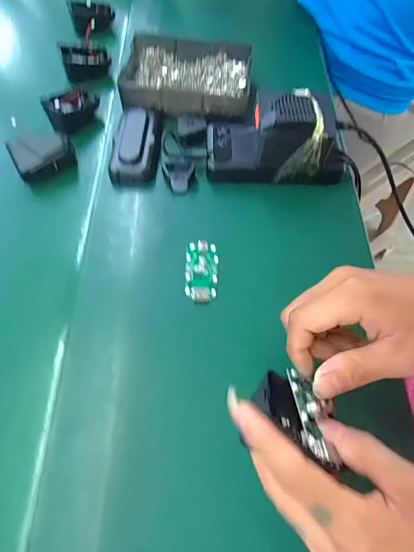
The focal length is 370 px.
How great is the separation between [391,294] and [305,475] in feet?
0.383

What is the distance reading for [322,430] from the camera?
0.761 feet

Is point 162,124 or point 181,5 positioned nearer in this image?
point 162,124

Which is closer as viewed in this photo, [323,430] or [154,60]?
[323,430]

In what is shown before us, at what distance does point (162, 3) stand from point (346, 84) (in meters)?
0.385

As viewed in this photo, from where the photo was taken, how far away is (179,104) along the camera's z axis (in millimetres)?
445

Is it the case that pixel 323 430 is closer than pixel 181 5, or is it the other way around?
pixel 323 430

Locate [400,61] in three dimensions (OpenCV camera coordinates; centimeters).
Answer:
(30.2, -33.7, 57.5)

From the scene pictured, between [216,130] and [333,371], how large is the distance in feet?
1.020

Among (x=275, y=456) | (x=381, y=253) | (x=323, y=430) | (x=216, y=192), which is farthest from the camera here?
(x=381, y=253)

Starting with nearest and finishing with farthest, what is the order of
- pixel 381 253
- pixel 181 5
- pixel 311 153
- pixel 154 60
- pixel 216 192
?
1. pixel 311 153
2. pixel 216 192
3. pixel 154 60
4. pixel 181 5
5. pixel 381 253

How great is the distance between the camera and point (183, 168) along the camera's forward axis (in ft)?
1.369

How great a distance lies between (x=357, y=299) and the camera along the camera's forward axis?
0.745 feet

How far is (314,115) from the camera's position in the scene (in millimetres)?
364

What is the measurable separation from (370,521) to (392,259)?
1.165 metres

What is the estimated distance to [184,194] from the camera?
414 mm

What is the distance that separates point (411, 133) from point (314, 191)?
540 mm

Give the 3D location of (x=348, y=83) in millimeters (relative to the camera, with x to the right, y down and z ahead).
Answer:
(237, -323, 617)

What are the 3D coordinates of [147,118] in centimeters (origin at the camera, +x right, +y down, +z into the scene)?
(-7.1, -18.7, 43.2)

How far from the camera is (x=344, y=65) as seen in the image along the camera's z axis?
0.606 metres

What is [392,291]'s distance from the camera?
229 millimetres

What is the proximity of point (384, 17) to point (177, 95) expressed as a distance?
35.9 cm

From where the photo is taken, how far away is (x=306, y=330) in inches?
9.45
